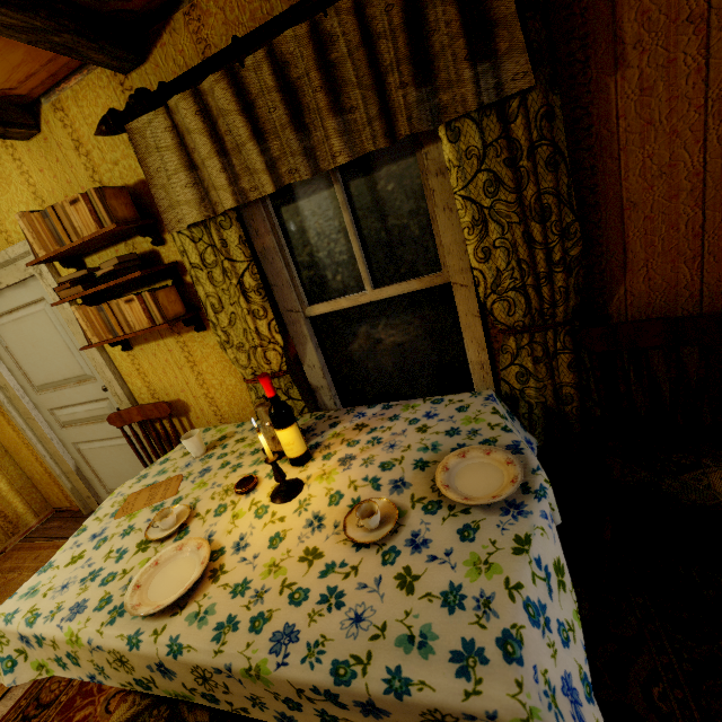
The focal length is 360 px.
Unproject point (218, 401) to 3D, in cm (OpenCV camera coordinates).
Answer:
(-101, 28, 256)

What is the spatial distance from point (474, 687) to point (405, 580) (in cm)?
29

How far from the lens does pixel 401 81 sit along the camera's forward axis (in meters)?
1.29

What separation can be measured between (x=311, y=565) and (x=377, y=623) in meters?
0.30

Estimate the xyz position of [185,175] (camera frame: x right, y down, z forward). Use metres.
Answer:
(-0.82, -0.86, 1.68)

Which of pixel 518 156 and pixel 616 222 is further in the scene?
pixel 616 222

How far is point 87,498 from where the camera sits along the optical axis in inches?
142

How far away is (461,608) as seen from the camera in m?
0.91

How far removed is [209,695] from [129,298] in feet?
6.19

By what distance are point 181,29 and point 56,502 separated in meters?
4.43

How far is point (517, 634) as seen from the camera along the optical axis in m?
0.82

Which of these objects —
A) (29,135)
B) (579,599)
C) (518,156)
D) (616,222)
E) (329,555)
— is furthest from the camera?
(29,135)

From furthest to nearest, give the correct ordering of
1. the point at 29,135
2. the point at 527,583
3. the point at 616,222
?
the point at 29,135 → the point at 616,222 → the point at 527,583

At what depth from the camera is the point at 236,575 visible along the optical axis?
1228mm

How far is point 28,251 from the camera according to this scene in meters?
2.37

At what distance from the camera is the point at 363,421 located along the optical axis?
1904mm

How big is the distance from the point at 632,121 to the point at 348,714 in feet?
6.97

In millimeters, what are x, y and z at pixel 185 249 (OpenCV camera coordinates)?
(-914, -579, 1882)

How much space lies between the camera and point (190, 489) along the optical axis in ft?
5.98

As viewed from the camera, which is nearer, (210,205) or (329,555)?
(329,555)

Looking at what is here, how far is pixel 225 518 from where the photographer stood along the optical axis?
5.00 feet

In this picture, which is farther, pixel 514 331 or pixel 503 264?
pixel 514 331

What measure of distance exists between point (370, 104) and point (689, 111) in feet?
3.80
